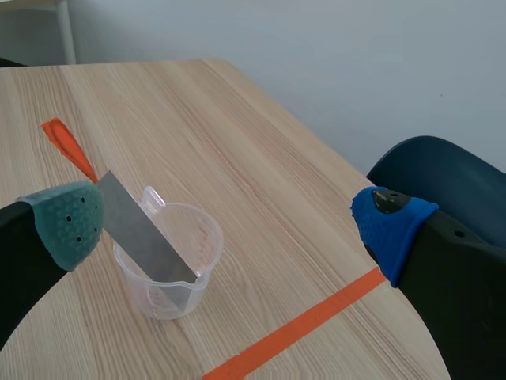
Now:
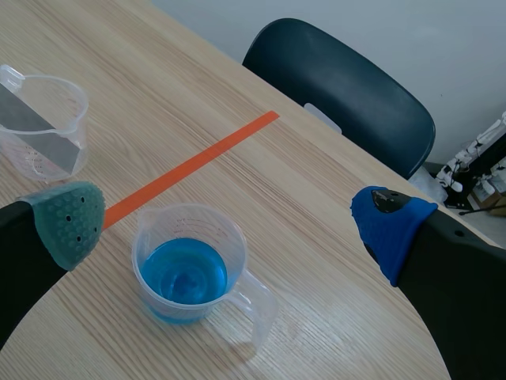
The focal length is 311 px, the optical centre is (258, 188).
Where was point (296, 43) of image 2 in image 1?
[438, 166]
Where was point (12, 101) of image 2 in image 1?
[147, 229]
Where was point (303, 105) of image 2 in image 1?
hidden
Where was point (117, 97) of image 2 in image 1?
[241, 213]
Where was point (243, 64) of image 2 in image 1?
[369, 178]
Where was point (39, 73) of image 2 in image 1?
[173, 177]
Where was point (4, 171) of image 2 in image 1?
[119, 294]
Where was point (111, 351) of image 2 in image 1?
out of view
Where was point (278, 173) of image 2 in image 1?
[422, 347]
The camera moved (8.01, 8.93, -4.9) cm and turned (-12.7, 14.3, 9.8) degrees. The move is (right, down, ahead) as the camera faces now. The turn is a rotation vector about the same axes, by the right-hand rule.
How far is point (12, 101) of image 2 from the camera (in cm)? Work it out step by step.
In image 1: (147, 229)
Lens distortion: small
Without the rotation = (147, 229) rotated by (12.7, -14.3, -9.8) degrees = (55, 188)
Shift in y = 188 - 101 = 87 px
Pixels from centre = 188 - 188 = 0 px
Depth = (focal length * move down - pixels from centre * move ahead) / shift = (311 * 8.93 - 0 * (-4.9)) / 87 = (2777.23 - 0) / 87 = 2777.23 / 87 = 31.9 cm
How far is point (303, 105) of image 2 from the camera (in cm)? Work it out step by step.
In image 1: hidden, so can't triangulate
Estimated depth: about 66.5 cm
